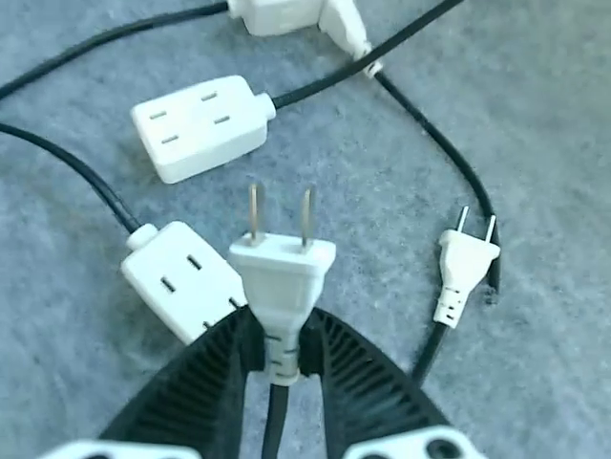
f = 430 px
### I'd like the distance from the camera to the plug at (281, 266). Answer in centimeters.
Around 10.4 cm.

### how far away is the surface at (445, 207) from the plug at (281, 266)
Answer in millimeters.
Looks like 118 mm.

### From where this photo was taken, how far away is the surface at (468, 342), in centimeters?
Roughly 18.2 cm.

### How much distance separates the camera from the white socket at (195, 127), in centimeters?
Close to 17.4 cm.

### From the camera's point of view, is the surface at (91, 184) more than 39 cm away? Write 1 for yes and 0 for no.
0

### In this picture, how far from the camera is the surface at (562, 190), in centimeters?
Roughly 21.0 cm from the viewpoint.

